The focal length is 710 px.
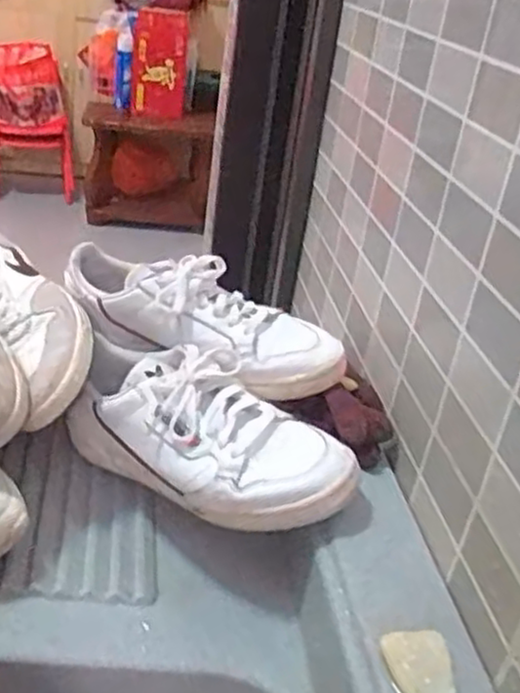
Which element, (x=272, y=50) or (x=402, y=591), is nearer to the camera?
(x=402, y=591)

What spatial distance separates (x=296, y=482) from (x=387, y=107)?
1.076ft

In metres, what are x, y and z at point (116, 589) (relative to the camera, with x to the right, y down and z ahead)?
(-0.104, 0.175, 0.524)

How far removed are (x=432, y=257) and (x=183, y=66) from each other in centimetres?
212.7

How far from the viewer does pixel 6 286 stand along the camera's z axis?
0.583 meters

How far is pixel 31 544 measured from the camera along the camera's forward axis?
53.0 centimetres

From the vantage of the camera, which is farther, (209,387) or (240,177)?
(240,177)

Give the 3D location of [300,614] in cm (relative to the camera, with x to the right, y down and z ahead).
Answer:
(2.9, 19.4, 53.2)

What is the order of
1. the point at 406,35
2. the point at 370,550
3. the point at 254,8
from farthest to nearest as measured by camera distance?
the point at 254,8 > the point at 406,35 > the point at 370,550

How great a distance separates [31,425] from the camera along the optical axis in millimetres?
520

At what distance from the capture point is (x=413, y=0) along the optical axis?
556 millimetres

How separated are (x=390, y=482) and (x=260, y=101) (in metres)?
0.986

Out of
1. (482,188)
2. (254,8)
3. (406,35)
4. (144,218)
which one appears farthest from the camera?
(144,218)

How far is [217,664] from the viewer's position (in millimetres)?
497

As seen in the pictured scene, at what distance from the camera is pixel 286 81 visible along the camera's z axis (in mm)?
1327

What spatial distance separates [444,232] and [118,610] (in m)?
0.351

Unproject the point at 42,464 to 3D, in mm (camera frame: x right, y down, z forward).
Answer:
(-184, 99, 603)

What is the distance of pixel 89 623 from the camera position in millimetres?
497

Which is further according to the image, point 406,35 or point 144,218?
point 144,218

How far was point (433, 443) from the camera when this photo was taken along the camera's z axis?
518 mm

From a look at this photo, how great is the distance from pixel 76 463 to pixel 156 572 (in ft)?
0.402

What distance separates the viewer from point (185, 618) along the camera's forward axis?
52.3 centimetres

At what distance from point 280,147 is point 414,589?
105.8 cm
